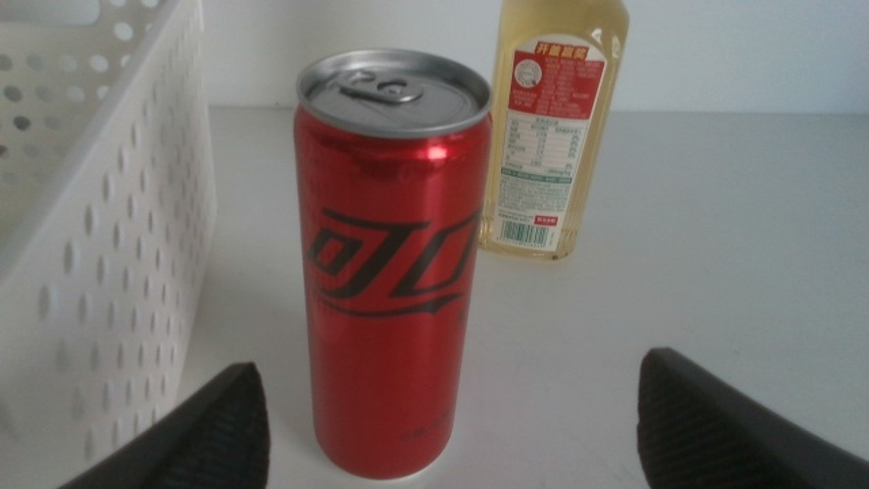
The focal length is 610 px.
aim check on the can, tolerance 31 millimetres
yes
